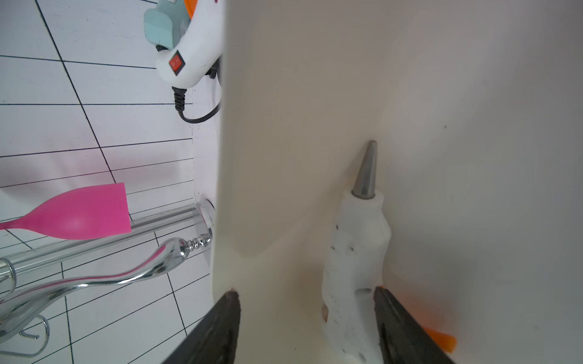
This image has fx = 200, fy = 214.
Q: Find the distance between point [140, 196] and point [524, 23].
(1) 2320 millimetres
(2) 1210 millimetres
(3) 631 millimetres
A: (3) 631 millimetres
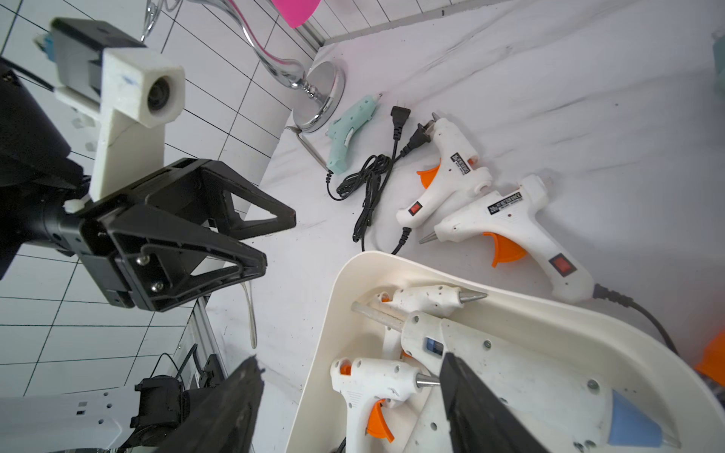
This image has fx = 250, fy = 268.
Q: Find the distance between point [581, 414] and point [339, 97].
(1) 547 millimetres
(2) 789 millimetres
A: (1) 547 millimetres
